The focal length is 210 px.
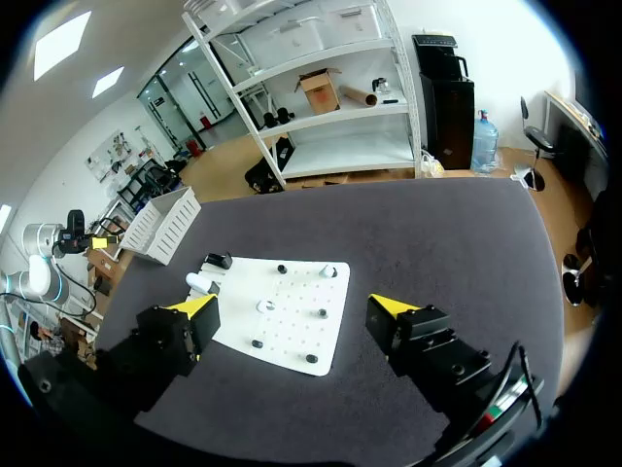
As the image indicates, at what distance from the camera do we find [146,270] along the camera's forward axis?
499mm

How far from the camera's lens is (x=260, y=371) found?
22.7 cm

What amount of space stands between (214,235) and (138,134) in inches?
178.75

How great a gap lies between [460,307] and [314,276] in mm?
210

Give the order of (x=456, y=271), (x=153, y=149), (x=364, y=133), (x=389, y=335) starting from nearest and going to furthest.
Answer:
(x=389, y=335) → (x=456, y=271) → (x=364, y=133) → (x=153, y=149)

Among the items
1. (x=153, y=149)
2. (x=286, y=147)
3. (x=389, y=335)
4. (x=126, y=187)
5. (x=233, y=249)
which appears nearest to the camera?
(x=389, y=335)

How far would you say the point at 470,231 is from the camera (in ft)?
0.761

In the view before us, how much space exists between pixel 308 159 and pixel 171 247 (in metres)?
1.453

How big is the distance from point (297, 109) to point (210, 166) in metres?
2.159

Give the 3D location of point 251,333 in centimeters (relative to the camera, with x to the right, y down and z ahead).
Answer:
(-6.9, 15.4, 26.5)

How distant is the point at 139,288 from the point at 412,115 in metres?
1.526

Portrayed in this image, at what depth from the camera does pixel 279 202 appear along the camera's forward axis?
0.448 m

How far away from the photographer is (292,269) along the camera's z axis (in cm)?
31.4

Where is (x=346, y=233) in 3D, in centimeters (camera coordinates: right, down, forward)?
(7.7, 1.0, 32.7)

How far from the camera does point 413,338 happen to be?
2.32 inches

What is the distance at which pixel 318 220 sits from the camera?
370 mm

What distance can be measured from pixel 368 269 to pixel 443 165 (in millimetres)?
1473

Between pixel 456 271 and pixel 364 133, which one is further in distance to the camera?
pixel 364 133

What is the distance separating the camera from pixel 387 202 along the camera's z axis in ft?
1.095

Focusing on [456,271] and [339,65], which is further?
[339,65]

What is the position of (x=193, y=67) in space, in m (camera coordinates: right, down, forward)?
(-1.902, -2.888, 2.516)

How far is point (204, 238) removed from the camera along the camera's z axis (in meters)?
0.475
